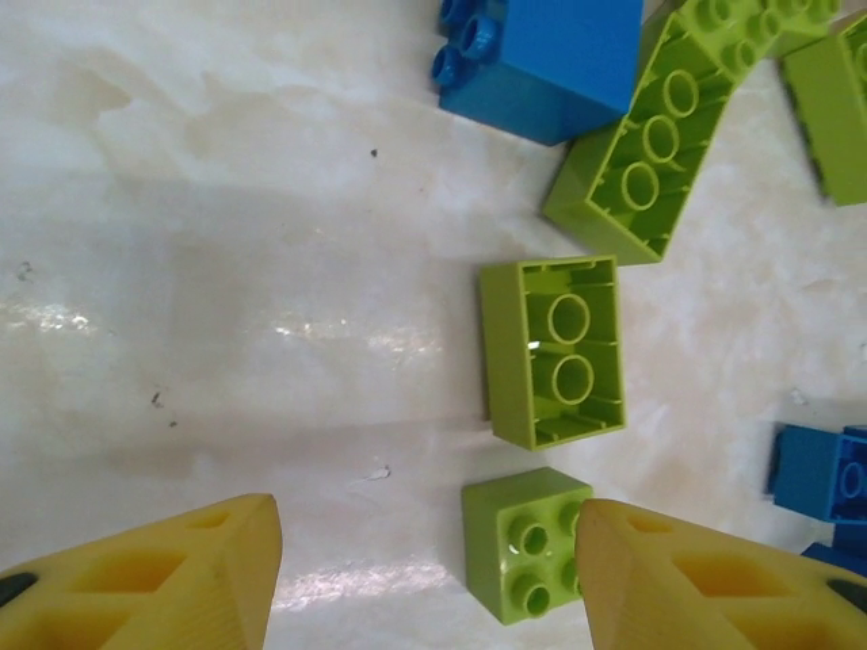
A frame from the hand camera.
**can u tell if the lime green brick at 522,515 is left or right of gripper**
Right, that's it.

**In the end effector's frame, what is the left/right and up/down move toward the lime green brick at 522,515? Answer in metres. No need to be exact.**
Move 0.02 metres to the right and 0.03 metres down.

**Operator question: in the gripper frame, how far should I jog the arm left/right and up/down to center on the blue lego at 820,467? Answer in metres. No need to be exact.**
Aligning the claw with the blue lego at 820,467 in the gripper frame takes 0.14 metres to the right and 0.06 metres down.

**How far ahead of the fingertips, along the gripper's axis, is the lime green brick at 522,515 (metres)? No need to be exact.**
That'd be 0.03 metres.

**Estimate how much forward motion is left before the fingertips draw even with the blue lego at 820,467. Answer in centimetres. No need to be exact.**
That'd be 8 centimetres.

